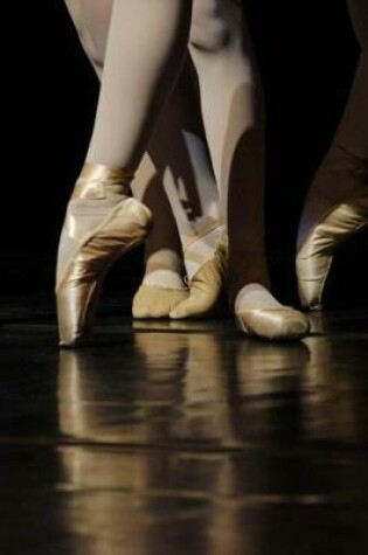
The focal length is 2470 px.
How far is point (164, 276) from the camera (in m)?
3.920
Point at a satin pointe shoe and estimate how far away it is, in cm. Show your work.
Location: (94, 245)
Edge pixels: (63, 346), (117, 171)
Span in the image = sqrt((117 - 63)^2 + (346 - 171)^2) = 183 px
Real span: about 25.0 cm
Depth = focal length * real span / span in the image = 2470 * 25.0 / 183 = 337.4 cm
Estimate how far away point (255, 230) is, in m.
3.619
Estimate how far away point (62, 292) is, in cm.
338.0
